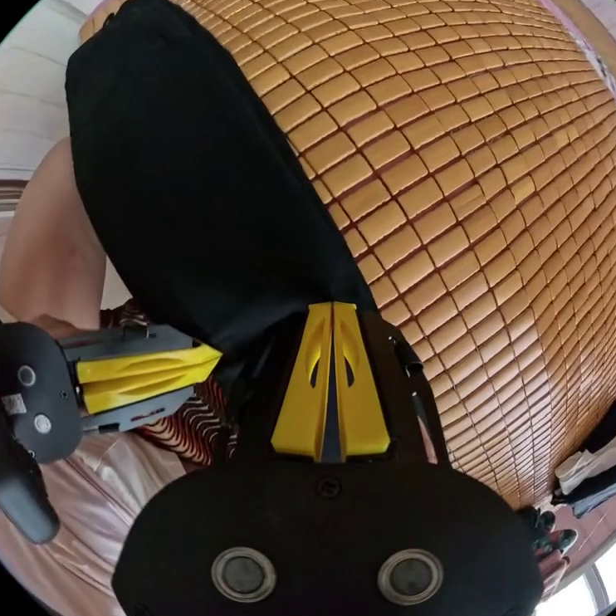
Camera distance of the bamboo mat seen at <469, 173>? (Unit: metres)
About 0.17 m.
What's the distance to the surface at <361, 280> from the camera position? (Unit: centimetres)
About 20 cm.
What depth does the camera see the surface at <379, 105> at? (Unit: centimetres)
About 16 cm.
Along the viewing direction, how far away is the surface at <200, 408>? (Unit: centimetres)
About 35 cm.
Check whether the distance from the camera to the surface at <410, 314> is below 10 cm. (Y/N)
N.
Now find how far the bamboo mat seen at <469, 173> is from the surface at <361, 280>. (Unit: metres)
About 0.15 m.
